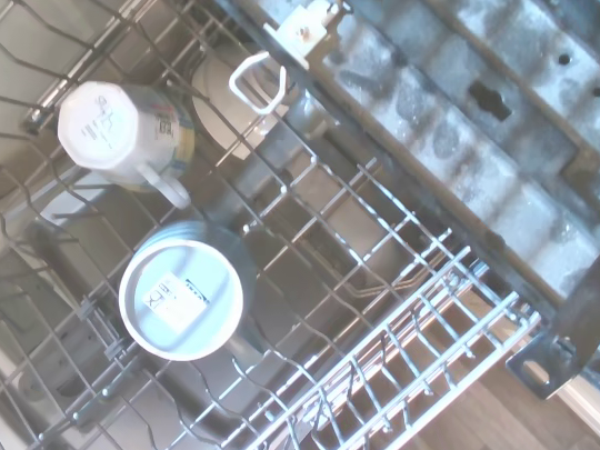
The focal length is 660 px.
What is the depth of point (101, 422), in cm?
55.5
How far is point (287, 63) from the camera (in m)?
0.298
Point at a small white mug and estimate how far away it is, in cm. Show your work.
Pixel: (127, 133)
Edges: (60, 107), (190, 157)
Size in pixels = sqrt((190 - 60)**2 + (157 - 107)**2) = 139 px
Physical size ~ 10.0 cm
Depth = focal length * physical size / size in pixels = 660 * 10.0 / 139 = 47.5 cm
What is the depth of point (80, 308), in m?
0.546
